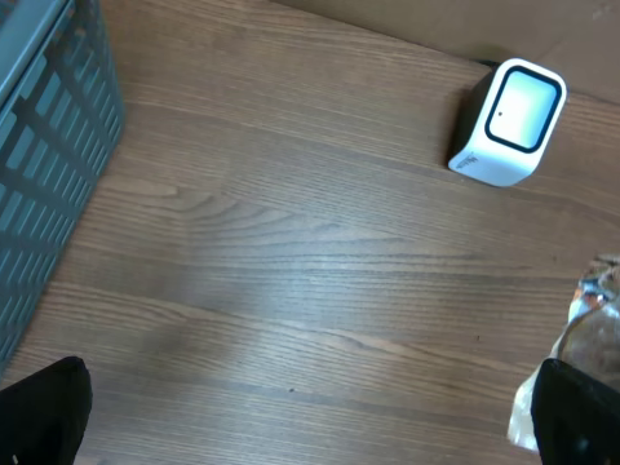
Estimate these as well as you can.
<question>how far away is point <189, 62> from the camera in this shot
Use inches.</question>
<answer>19.1</answer>
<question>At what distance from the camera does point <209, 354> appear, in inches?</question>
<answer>17.5</answer>
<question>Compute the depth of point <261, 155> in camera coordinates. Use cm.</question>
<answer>48.6</answer>
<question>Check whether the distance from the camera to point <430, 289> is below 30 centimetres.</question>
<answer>Nope</answer>
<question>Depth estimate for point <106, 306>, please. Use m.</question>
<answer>0.432</answer>
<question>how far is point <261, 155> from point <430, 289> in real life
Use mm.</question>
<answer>256</answer>
